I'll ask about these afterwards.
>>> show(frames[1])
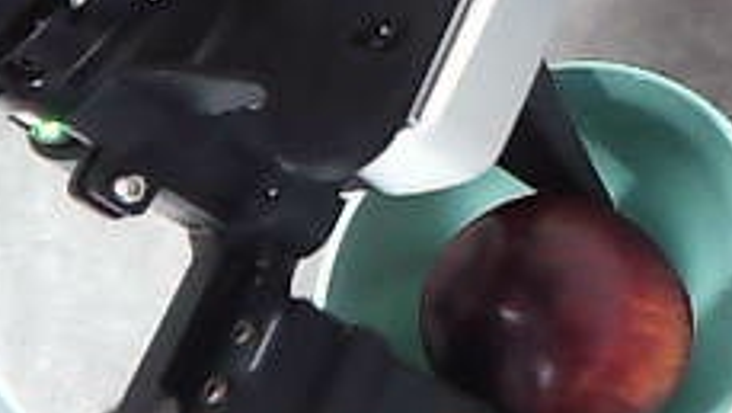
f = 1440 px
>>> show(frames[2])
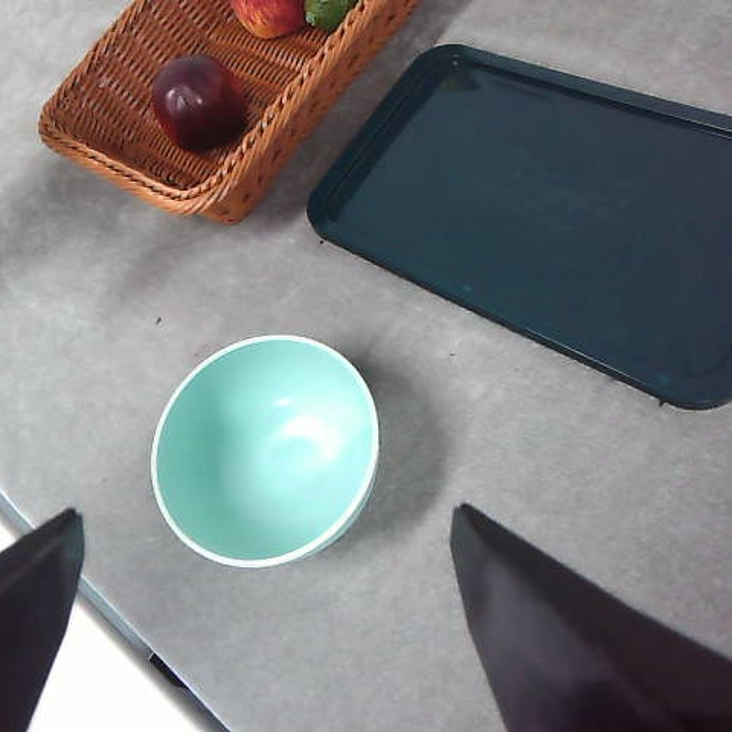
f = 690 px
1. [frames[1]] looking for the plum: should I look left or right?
right
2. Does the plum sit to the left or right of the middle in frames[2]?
left
